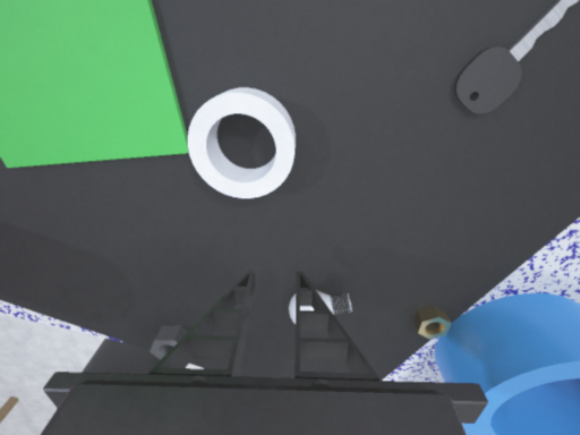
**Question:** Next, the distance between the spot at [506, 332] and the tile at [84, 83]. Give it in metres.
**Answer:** 0.267 metres

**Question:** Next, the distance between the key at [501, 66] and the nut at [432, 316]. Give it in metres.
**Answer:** 0.148 metres

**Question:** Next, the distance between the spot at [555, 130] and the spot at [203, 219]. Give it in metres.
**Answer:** 0.188 metres

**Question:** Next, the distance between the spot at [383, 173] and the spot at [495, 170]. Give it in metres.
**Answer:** 0.057 metres

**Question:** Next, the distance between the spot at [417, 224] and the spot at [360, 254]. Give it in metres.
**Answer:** 0.037 metres

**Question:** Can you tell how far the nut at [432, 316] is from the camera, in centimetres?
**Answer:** 19.3 centimetres

